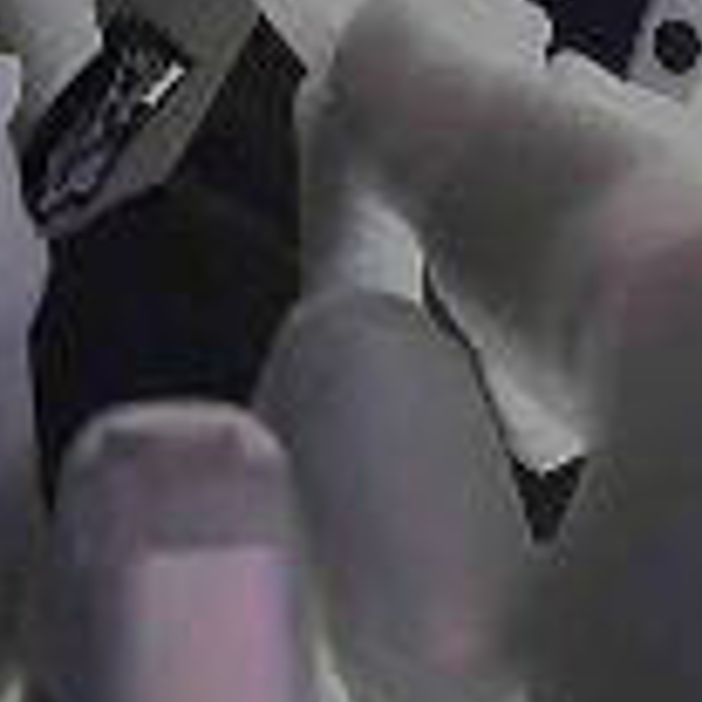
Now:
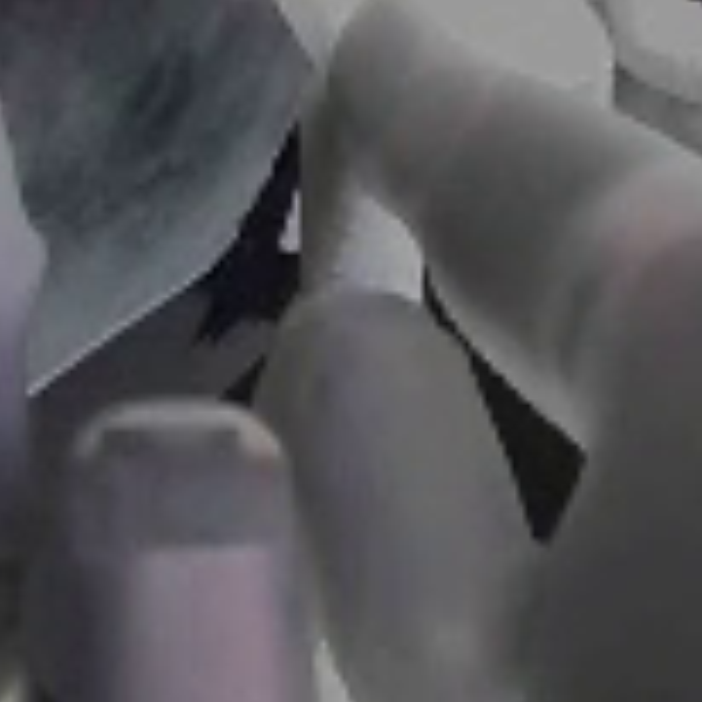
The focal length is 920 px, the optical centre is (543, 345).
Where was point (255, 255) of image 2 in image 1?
out of view
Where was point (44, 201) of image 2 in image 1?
out of view
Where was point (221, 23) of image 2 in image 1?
out of view
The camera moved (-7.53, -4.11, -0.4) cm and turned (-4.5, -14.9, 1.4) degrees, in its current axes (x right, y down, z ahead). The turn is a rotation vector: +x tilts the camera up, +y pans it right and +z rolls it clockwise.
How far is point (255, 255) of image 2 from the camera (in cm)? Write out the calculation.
Same point in image 1: out of view, so can't triangulate
Estimated depth ≈ 43.5 cm
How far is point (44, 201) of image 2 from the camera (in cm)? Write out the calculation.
Same point in image 1: out of view, so can't triangulate
Estimated depth ≈ 23.9 cm
